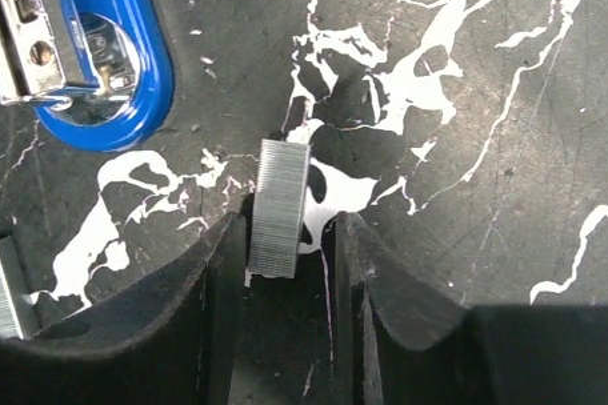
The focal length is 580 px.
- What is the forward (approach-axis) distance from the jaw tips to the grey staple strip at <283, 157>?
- Estimated 12 mm.
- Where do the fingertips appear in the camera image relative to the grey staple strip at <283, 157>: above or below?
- In the camera image, the fingertips are below the grey staple strip at <283, 157>.
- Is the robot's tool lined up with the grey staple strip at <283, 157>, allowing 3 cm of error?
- Yes.
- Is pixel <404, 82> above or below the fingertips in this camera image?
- Pixel <404, 82> appears above the fingertips in the camera image.
